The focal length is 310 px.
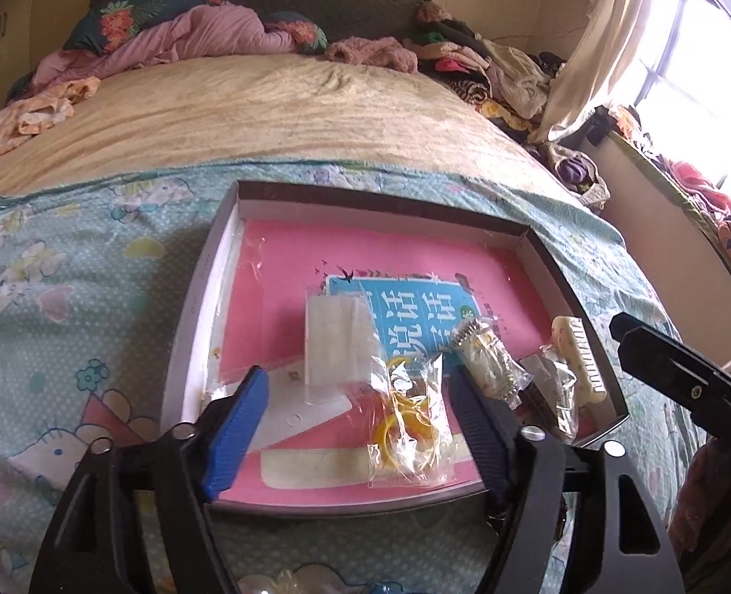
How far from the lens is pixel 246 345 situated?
176mm

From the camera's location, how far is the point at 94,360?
13.6 centimetres

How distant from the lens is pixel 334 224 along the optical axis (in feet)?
0.864

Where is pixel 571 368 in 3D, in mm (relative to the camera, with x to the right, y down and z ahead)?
(154, 53, 188)

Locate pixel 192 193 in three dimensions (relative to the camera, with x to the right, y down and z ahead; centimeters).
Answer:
(-16.8, -10.1, 25.5)

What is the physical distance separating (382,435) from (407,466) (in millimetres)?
21

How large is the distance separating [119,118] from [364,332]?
614 millimetres

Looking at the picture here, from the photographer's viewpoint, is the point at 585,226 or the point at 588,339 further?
the point at 585,226

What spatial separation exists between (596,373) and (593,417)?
51 mm

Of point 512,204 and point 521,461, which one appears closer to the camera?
point 521,461

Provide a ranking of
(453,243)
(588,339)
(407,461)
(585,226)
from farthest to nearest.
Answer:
(585,226) → (453,243) → (588,339) → (407,461)

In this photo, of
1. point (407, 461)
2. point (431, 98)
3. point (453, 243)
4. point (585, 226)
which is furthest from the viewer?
point (431, 98)

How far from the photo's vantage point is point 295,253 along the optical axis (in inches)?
9.17

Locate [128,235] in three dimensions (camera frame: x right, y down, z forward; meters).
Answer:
(-0.200, -0.052, 0.201)

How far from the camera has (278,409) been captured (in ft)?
0.477

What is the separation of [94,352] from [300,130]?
40.6 centimetres

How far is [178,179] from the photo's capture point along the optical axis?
10.46 inches

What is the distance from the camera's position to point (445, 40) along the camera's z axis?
3.796 feet

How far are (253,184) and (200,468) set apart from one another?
0.722 feet

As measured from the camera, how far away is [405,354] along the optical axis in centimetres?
19.9

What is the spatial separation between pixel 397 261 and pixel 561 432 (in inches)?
7.23

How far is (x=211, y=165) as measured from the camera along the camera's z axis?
29.3 centimetres

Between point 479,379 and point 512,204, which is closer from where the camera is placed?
point 479,379
